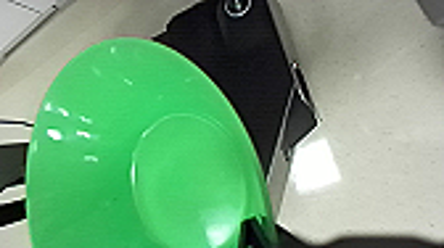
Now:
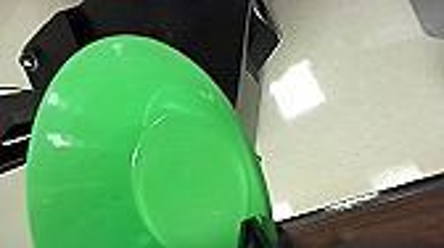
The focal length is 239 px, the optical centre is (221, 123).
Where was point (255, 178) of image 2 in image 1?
moved
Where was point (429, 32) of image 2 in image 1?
out of view
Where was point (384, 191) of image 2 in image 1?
out of view
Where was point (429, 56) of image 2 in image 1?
out of view
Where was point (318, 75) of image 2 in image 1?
[350, 162]
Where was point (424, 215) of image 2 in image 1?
out of view
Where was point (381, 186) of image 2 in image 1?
out of view
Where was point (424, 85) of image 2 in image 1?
out of view
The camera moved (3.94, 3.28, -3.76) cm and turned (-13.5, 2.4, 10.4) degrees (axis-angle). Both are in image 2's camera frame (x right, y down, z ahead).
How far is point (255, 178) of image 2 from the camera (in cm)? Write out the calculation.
In image 1: it moved, so can't triangulate
Estimated depth ≈ 12.1 cm
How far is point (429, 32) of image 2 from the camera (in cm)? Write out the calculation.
In image 1: out of view, so can't triangulate
Estimated depth ≈ 59.6 cm
